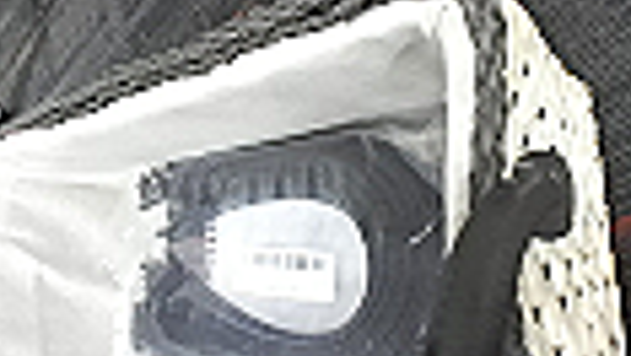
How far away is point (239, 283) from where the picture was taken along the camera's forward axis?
0.307 meters

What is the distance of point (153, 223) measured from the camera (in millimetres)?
362

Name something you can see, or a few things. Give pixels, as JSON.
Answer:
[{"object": "basket", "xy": [563, 293]}]

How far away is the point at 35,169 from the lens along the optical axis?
350 millimetres

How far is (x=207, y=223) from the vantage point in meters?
0.328

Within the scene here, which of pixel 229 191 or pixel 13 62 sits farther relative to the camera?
pixel 13 62

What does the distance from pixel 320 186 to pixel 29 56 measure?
2.290 feet

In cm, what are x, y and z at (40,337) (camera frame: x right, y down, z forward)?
(-19.6, 11.4, 35.0)

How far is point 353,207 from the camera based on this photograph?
0.248 meters

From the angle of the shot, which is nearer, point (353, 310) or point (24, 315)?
point (353, 310)

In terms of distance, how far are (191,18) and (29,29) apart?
42.8cm

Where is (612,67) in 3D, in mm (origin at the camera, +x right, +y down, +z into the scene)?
(164, -61, 248)

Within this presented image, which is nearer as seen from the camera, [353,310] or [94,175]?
[353,310]

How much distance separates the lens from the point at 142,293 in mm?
353

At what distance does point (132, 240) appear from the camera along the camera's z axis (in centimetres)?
37.5

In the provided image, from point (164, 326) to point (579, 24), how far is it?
12.79 inches

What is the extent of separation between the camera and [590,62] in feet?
0.838

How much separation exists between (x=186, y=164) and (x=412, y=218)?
0.173 metres
